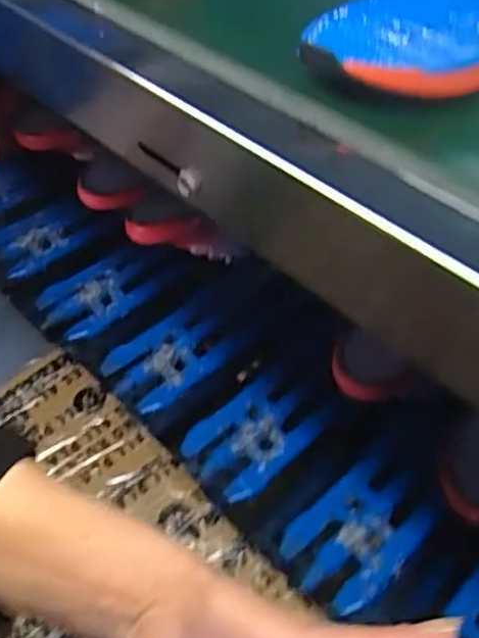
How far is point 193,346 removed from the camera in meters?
0.80

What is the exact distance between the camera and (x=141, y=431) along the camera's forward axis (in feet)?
2.26

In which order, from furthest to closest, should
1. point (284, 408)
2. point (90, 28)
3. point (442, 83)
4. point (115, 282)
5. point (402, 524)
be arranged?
point (115, 282) > point (284, 408) > point (402, 524) > point (90, 28) > point (442, 83)

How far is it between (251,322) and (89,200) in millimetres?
245

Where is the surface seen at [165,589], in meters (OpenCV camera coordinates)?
(-0.032, 0.115, 0.304)

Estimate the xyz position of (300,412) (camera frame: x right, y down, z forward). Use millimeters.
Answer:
(63, 97, 737)

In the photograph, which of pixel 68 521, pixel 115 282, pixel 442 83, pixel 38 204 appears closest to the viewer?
pixel 68 521

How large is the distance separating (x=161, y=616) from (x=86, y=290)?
589 millimetres

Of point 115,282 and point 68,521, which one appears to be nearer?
point 68,521

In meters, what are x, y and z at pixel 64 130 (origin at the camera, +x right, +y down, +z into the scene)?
(-0.231, -0.250, 0.895)

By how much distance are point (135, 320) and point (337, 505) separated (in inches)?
12.75

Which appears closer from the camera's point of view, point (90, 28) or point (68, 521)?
point (68, 521)

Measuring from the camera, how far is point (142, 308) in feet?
2.79

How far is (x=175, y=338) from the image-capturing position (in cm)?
80.0

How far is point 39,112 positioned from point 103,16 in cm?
47.1

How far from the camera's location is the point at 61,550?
1.010 feet

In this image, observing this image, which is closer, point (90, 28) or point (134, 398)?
point (90, 28)

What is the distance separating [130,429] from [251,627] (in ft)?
1.38

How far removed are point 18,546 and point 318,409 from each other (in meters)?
0.46

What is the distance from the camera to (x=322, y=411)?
0.73 m

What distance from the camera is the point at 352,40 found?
16.63 inches

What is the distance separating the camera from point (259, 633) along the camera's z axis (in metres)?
0.28

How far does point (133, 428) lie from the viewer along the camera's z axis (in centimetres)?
69.2
